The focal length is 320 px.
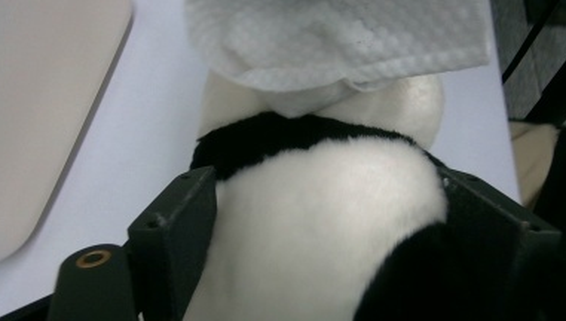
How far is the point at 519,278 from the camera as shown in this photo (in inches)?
2.50

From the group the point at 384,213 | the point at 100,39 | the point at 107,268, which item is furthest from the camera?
the point at 100,39

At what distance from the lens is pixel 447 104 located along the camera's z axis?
242 mm

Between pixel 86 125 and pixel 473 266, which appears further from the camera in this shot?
pixel 86 125

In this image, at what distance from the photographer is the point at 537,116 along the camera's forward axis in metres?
0.487

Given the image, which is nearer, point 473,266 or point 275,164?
point 473,266

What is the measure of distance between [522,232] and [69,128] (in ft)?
0.886

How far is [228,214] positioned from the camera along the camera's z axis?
9.7 centimetres

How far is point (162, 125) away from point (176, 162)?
34 mm

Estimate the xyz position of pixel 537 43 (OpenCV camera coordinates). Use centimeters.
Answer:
(84.7, -38.9, 104.0)

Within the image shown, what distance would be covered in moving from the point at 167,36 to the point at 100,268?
0.266 metres

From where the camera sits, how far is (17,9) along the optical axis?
0.184 meters

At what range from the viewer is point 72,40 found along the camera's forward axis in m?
0.226

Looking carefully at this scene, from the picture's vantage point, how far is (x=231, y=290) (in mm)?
88

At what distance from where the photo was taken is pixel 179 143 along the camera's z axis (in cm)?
24.9

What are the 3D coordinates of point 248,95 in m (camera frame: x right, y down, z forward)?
(-0.012, -0.023, 0.117)

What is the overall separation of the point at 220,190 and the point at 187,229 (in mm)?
28

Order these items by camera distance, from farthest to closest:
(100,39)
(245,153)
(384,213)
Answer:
(100,39)
(245,153)
(384,213)

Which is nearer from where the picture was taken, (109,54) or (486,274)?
(486,274)

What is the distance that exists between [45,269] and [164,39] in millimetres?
198

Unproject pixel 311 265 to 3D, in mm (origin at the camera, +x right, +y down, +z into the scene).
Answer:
(7, 27, 84)

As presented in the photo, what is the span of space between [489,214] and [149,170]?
225 mm

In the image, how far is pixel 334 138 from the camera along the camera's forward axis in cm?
9.9
